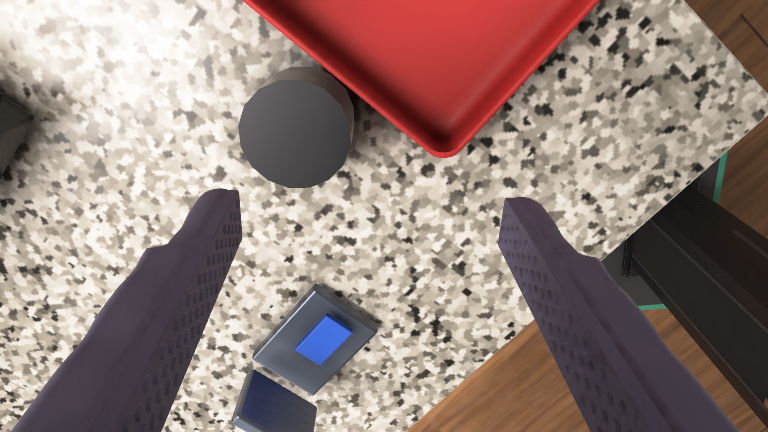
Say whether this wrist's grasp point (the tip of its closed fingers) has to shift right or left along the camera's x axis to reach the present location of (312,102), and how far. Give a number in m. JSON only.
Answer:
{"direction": "left", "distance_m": 0.026}

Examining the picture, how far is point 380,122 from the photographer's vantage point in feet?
0.849

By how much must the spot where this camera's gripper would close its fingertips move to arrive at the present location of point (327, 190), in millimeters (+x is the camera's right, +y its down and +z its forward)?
(-25, -14, 105)

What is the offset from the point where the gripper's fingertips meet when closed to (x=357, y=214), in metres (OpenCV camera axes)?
(-0.010, -0.001, 0.111)

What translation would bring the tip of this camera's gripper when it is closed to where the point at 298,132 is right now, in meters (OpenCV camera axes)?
(-0.033, -0.036, 0.060)

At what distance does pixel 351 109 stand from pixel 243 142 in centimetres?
5.1

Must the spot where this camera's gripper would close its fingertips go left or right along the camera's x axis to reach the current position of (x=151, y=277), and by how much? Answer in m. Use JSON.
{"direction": "left", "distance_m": 0.046}

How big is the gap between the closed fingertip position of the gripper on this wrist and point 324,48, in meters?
0.104

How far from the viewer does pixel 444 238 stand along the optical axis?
0.285 meters

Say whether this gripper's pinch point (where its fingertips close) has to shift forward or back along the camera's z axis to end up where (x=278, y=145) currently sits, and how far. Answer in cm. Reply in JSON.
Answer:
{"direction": "forward", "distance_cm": 6.2}

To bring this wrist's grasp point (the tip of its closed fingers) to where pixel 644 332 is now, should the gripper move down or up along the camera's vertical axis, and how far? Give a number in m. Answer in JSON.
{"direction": "down", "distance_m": 0.022}

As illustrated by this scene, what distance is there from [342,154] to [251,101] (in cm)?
4.3

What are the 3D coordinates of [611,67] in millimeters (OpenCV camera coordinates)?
(105, -69, 248)

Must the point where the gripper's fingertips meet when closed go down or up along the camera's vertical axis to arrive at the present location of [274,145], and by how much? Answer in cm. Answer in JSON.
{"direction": "up", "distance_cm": 3.1}

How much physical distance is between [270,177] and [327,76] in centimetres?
5.2

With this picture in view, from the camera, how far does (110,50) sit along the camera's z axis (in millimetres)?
244

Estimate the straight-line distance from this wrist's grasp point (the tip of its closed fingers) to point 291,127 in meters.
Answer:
0.078

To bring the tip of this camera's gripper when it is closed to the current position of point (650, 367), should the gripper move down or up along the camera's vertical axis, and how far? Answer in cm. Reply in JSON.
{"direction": "down", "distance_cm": 2.6}

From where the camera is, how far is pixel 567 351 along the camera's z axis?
116 millimetres

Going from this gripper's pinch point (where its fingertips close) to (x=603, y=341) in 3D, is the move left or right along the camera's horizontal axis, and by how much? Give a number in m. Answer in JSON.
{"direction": "right", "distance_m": 0.046}
